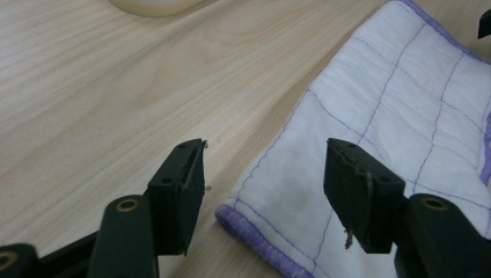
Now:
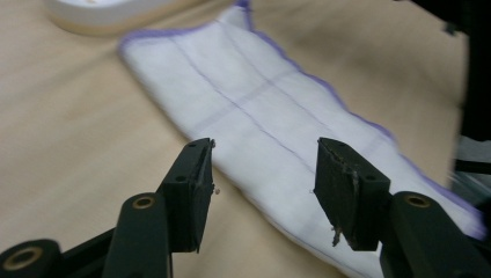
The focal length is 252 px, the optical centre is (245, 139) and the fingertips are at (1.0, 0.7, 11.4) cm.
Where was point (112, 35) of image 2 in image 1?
[173, 14]
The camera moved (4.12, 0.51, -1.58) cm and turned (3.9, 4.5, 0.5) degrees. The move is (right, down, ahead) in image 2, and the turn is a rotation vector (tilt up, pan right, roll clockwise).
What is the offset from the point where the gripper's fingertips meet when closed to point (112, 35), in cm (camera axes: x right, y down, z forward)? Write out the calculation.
In image 1: (173, 14)
Lens distortion: small
With the camera's turn undone = (173, 14) rotated by (-3.9, -4.5, -0.5) degrees = (153, 33)
Shift in x = 153 - 112 = 41 px
Pixels from centre = 153 - 245 = -92 px
Depth = (focal length * move right - pixels from centre * move ahead) / shift = (252 * 4.12 - (-92) * (-1.58)) / 41 = (1038.24 - 145.36) / 41 = 892.88 / 41 = 21.8 cm
Right of the camera = (x - centre x) * depth / focal length = (112 - 245) * 21.8 / 252 = -11.5 cm
Down from the camera = (y - centre y) * depth / focal length = (35 - 139) * 21.8 / 252 = -9.0 cm
From the fingertips = (right, down, depth) - fingertips = (-11.5, -9.0, 21.8) - (1.0, 0.7, 11.4) = (-12.5, -9.7, 10.4) cm
Between the fingers? no
